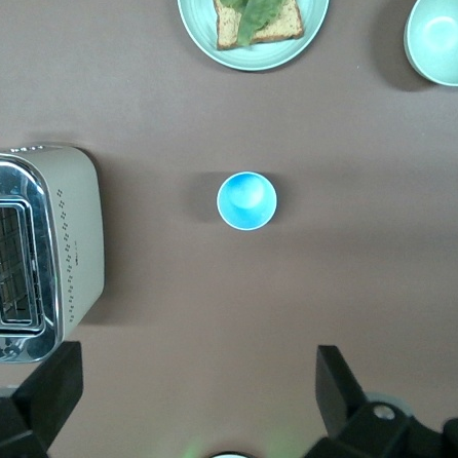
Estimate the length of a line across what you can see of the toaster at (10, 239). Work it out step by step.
Actual span: about 25.4 cm
Edges: (2, 150), (22, 361)
Span in pixels = sqrt((22 - 2)^2 + (361 - 150)^2) = 212 px
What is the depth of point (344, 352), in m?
0.653
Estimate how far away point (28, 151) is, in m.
0.476
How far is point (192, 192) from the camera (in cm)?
60.1
